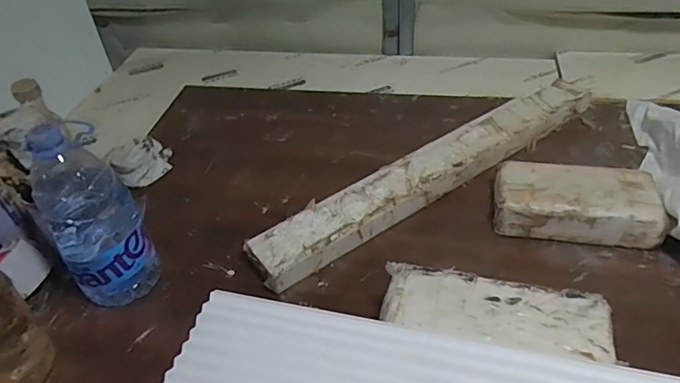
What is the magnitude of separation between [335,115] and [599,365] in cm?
67.3

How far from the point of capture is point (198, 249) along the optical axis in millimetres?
734

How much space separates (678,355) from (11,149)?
0.98 metres

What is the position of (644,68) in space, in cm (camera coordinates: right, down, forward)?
(66.4, -26.6, 108.9)

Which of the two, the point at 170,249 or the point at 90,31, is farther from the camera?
the point at 90,31

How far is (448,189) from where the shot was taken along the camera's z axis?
78.7 cm

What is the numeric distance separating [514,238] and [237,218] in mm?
414

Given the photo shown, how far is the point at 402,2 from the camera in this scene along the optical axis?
116.0 centimetres

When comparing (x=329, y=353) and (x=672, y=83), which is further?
(x=672, y=83)

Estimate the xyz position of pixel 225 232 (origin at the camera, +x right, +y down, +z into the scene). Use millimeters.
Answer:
(-172, 62, 753)

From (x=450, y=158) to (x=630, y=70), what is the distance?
1.885 feet

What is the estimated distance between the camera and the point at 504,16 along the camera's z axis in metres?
1.16

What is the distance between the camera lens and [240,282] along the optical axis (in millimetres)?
694

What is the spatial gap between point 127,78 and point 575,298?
1247 mm

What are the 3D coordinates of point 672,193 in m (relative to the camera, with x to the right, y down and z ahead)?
(0.450, 0.003, 0.676)

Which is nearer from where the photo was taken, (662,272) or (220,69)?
(662,272)

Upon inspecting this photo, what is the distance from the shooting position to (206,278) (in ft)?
2.30

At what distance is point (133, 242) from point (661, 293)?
2.202ft

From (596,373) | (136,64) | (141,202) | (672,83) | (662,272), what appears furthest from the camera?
(136,64)

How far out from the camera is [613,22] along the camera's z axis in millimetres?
1135

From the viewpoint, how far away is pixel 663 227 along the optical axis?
25.48 inches

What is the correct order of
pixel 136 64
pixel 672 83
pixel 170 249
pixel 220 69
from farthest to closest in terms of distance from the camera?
pixel 136 64 → pixel 220 69 → pixel 672 83 → pixel 170 249

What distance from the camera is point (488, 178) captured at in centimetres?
81.4
